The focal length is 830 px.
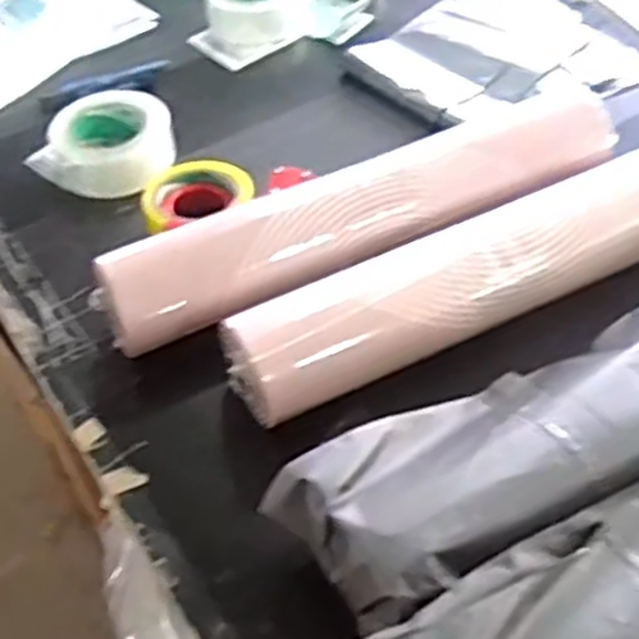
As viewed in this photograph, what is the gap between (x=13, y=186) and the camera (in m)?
0.895

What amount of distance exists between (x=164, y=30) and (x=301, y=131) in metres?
0.297

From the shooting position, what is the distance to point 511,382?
647mm

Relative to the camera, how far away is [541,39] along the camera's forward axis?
1048 mm

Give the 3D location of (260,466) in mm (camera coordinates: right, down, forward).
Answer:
(-47, 116, 652)

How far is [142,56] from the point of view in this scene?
1.050m

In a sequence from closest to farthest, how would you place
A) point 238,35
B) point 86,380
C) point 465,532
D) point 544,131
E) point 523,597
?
point 523,597
point 465,532
point 86,380
point 544,131
point 238,35

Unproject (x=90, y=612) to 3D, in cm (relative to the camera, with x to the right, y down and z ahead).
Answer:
(-42.3, 54.1, 149.2)

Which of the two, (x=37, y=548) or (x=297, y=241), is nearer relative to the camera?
(x=297, y=241)

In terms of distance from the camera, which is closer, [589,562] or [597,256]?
[589,562]

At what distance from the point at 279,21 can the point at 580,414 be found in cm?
72.0

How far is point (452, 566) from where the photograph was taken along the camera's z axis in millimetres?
509

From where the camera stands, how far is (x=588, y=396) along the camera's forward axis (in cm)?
59.7

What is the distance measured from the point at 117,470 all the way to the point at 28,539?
99.9 cm

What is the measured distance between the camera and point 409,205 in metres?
0.765

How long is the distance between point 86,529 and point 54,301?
0.885 meters

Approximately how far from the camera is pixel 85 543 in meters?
1.535

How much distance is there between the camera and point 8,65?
1.040m

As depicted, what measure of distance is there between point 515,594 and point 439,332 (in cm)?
25.9

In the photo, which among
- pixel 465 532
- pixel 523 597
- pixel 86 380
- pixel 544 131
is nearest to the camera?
pixel 523 597

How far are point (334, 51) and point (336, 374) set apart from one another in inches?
21.44

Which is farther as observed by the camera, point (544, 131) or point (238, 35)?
point (238, 35)

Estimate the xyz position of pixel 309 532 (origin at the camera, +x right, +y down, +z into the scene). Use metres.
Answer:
(-0.008, 0.142, 0.553)
